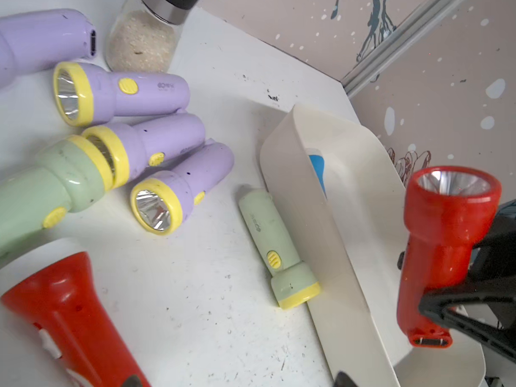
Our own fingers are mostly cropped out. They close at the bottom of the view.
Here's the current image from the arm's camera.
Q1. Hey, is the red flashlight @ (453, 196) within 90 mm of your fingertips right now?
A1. no

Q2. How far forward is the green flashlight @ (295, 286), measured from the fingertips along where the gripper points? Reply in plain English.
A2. Roughly 159 mm ahead of the tips.

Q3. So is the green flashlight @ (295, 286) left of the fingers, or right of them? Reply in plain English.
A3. Right, that's it.

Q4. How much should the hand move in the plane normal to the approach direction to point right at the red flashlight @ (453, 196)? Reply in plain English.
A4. To line the gripper up with the red flashlight @ (453, 196) in its own frame, it should move 121 mm to the right and 29 mm up.

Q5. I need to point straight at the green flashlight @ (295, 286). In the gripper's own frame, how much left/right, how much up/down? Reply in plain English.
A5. Move 58 mm to the right and 88 mm down.

